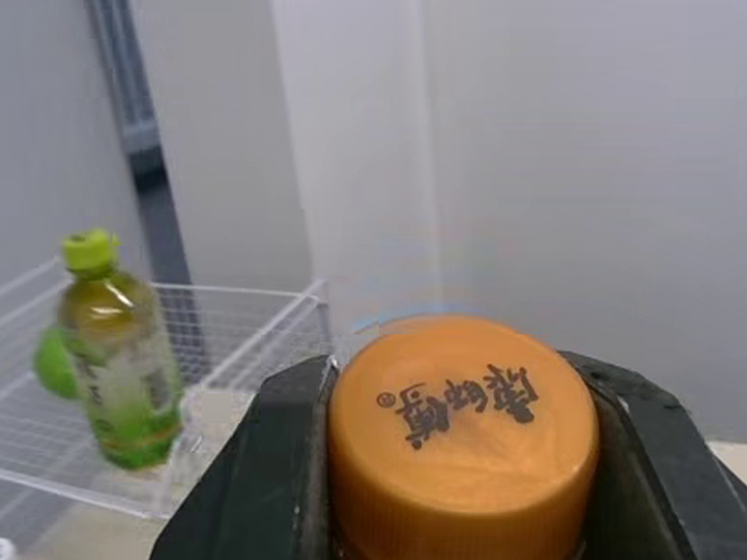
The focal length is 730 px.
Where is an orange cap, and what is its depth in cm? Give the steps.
Pixel: (461, 462)
Edges: (329, 446), (588, 498)
Size in the image = sqrt((588 - 329)**2 + (498 - 446)**2) = 264 px
True size ~ 2.7 cm
Depth = focal length * true size / size in the image = 730 * 2.7 / 264 = 7.5 cm
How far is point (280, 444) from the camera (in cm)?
7.0
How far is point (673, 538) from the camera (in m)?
0.062
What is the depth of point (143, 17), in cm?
89.1
